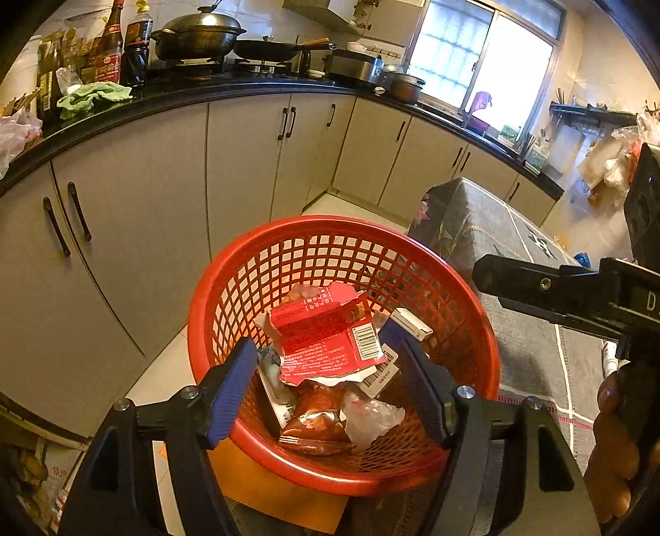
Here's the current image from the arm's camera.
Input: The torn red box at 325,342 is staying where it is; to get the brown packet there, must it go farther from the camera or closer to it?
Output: Farther
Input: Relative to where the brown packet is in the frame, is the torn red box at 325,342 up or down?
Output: Up
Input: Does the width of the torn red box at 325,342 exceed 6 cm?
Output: Yep
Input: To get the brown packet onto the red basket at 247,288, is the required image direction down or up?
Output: Up
